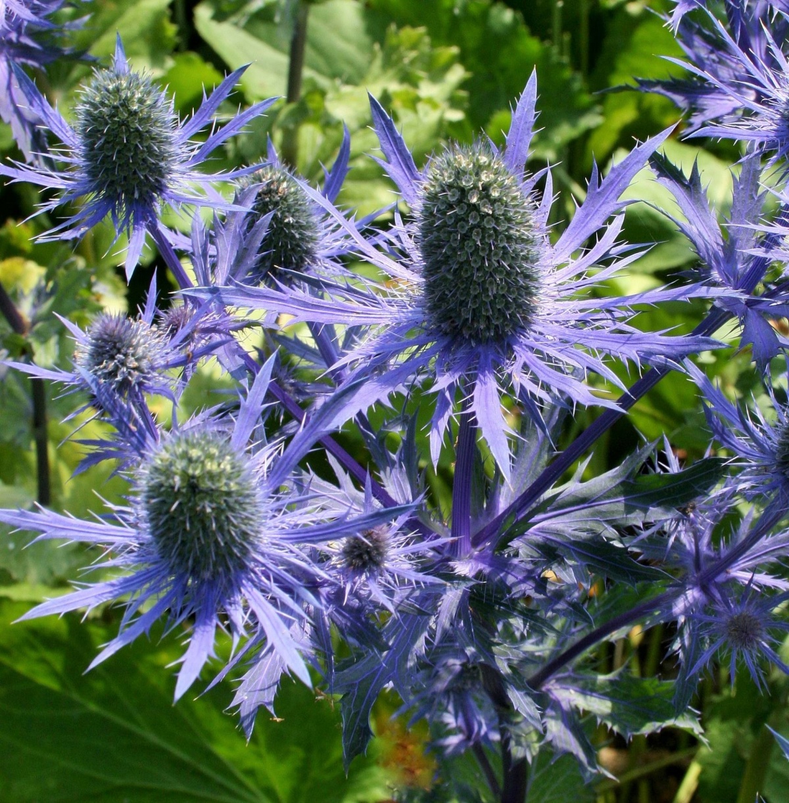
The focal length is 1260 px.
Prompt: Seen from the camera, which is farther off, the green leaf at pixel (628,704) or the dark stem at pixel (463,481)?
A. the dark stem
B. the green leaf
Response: B.

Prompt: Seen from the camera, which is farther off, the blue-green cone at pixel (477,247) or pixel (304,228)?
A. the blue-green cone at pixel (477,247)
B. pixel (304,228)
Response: B.

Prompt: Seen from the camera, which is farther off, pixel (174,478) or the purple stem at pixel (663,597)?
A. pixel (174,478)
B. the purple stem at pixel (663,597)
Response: B.

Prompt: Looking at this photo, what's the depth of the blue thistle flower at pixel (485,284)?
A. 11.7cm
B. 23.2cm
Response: B.

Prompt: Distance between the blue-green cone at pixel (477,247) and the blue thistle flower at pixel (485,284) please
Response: 0.7cm

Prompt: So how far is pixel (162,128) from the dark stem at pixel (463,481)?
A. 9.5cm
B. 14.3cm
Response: A.

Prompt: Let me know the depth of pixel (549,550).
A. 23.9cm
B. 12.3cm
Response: A.

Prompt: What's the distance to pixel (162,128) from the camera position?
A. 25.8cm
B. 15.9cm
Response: A.

